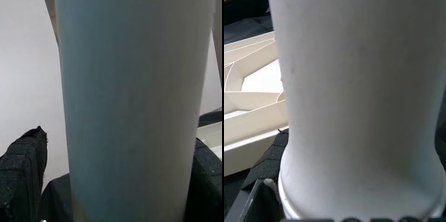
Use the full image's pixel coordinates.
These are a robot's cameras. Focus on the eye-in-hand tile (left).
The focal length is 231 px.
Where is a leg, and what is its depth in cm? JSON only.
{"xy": [132, 120], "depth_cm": 5.4}
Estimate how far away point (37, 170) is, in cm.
8.2
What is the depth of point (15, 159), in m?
0.07
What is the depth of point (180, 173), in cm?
6.1
